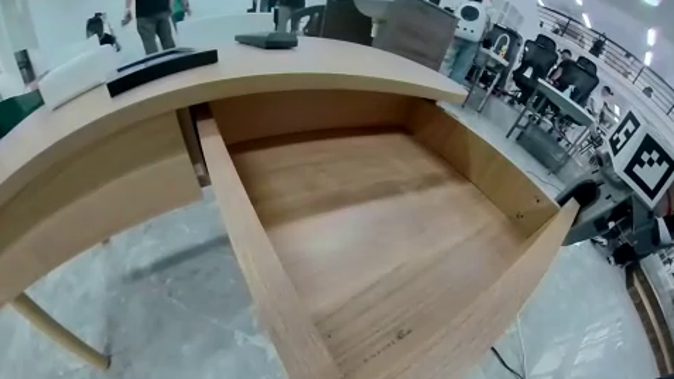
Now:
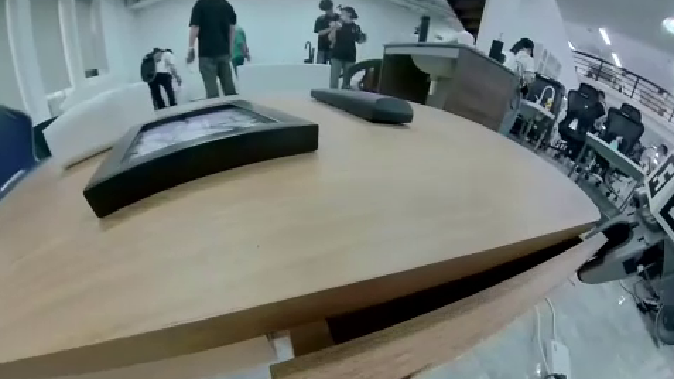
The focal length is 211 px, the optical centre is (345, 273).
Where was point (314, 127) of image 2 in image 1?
[213, 52]
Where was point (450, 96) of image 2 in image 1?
[388, 38]
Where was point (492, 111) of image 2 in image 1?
[431, 51]
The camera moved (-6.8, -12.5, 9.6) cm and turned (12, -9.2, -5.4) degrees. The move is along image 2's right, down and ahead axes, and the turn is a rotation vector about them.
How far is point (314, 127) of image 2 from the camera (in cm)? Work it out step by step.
Same point in image 1: (213, 52)
Lens distortion: too large to triangulate
Estimated depth ≈ 9.6 cm
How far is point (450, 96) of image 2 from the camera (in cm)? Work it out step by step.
Same point in image 1: (388, 38)
Lens distortion: too large to triangulate
Estimated depth ≈ 79.2 cm
